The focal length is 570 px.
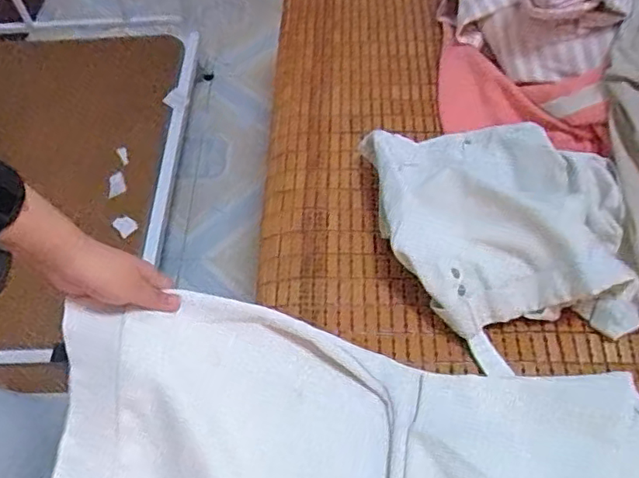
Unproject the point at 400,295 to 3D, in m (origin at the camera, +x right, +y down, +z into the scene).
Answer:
(0.087, 0.061, 0.621)

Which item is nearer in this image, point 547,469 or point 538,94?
point 547,469

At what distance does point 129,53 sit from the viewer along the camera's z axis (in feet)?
5.045

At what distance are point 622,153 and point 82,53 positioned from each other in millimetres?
1348

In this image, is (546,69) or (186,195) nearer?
(546,69)

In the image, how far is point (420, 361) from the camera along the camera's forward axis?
1.900 feet

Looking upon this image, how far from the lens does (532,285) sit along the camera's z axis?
57.4 cm

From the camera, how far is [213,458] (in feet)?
1.647

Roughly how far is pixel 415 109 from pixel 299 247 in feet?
0.912

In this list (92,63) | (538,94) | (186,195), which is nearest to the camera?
(538,94)

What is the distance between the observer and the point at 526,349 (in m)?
0.584

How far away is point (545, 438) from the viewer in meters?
0.494

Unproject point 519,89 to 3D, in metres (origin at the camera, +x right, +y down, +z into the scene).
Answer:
(0.261, -0.195, 0.744)

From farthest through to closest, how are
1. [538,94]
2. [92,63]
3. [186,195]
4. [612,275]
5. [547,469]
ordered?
1. [92,63]
2. [186,195]
3. [538,94]
4. [612,275]
5. [547,469]

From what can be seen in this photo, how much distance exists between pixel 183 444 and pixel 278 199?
1.047 feet

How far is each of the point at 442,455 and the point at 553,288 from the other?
0.656ft

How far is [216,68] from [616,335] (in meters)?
1.400

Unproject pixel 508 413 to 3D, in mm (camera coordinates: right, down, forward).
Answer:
(169, 155, 511)

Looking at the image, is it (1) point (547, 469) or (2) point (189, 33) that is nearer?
(1) point (547, 469)

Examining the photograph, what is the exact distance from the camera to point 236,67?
170.3 cm

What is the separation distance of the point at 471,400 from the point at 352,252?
212 millimetres

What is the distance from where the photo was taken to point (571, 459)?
0.484 metres

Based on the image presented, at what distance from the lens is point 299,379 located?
0.540m
